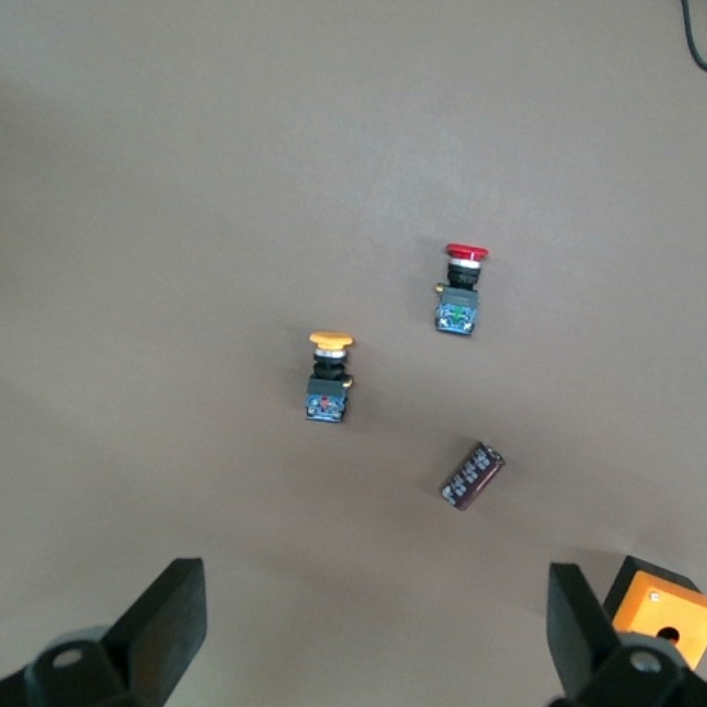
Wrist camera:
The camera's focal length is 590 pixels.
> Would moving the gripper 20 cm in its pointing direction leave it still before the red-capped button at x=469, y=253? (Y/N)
Y.
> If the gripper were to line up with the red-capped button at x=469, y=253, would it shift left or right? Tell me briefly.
Looks like right.
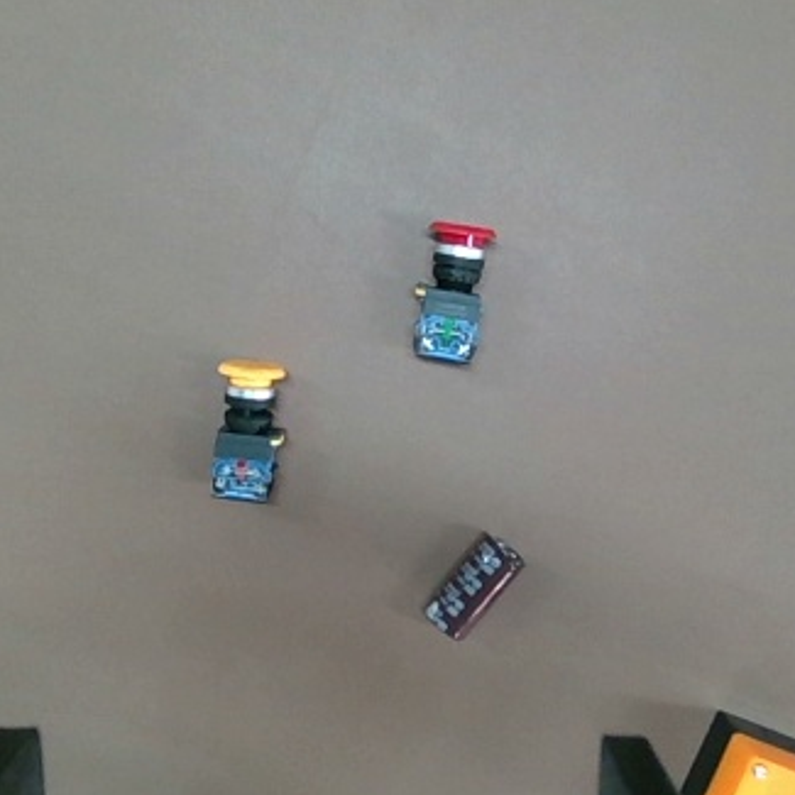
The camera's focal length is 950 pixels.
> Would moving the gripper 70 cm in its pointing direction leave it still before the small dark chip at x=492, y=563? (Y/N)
N.
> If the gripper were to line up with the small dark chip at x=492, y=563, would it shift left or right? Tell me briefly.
Looks like right.
